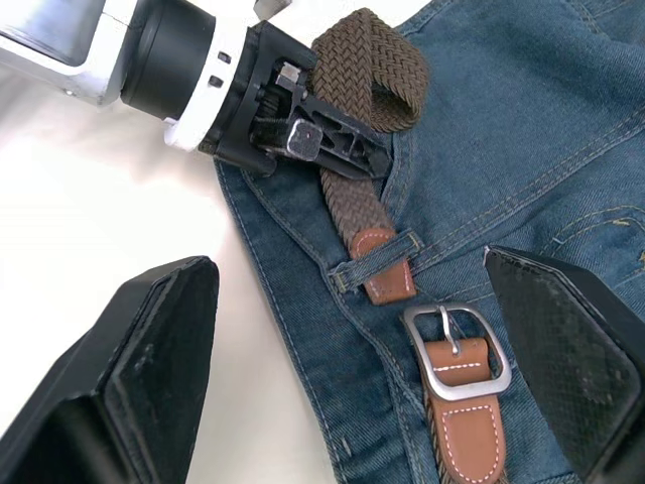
Question: Which one is farther, camera-wise: the surface at (128,34) or the surface at (516,445)?
Answer: The surface at (516,445).

Question: What's the depth to the surface at (475,412)?
Answer: ~0.171 m.

Question: How far do you reckon the surface at (516,445) is from the surface at (414,350)?
Answer: ~0.065 m.

